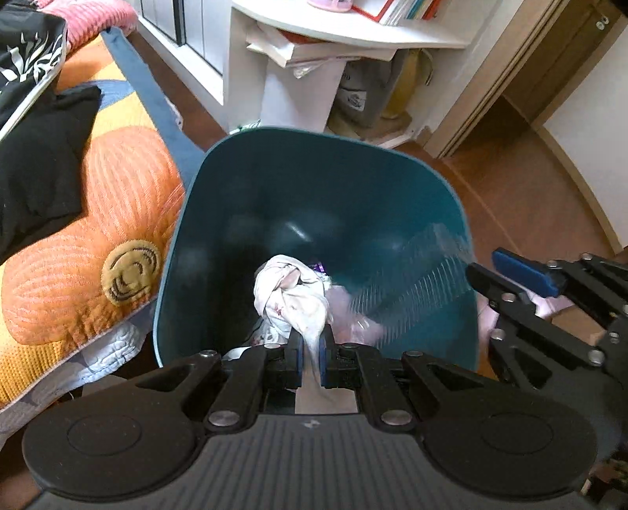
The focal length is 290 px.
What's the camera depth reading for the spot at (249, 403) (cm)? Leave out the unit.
6.4
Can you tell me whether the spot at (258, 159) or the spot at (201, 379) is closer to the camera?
spot at (201, 379)
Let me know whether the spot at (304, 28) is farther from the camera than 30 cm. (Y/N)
Y
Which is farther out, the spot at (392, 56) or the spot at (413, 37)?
spot at (392, 56)
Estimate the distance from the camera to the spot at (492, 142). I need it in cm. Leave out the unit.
107.0
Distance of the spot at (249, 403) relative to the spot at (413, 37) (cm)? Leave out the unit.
66.8
